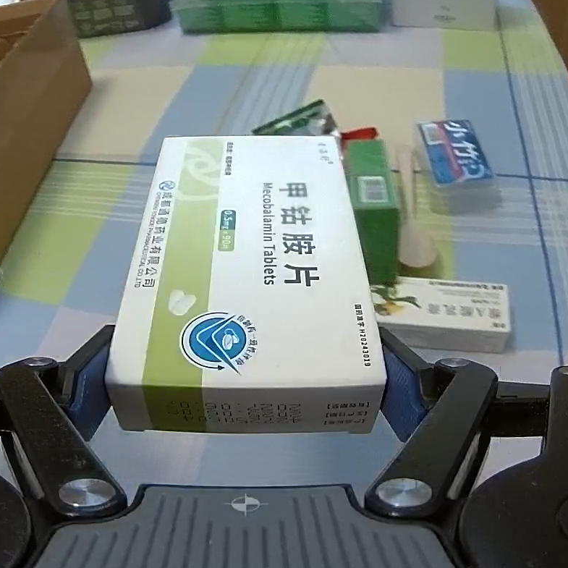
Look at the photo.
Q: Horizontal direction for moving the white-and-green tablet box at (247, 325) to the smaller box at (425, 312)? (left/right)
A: right
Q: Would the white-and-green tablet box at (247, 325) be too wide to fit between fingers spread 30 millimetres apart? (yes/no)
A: yes
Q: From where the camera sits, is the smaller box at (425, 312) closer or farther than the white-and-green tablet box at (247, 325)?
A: farther
